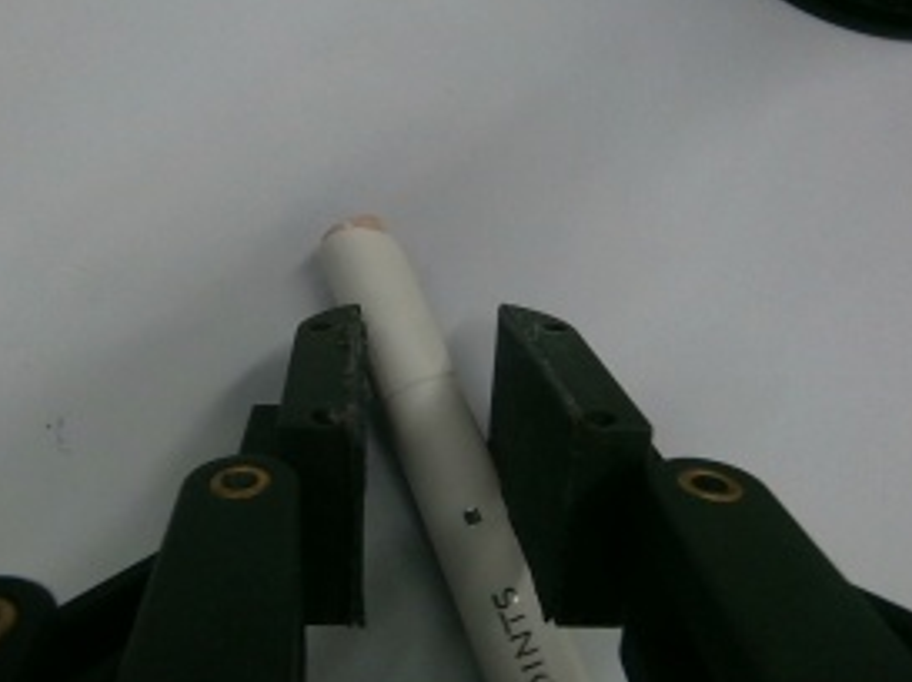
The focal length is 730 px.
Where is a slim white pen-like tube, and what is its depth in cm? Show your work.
Location: (526, 660)
Opposite edges: (412, 494), (489, 461)
Size in pixels = sqrt((489 - 412)**2 + (494 - 461)**2) = 84 px
Physical size ~ 1.0 cm
Depth = focal length * physical size / size in pixels = 730 * 1.0 / 84 = 8.7 cm
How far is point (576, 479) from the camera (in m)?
0.07
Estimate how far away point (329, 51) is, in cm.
13.8
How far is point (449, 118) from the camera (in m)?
0.13
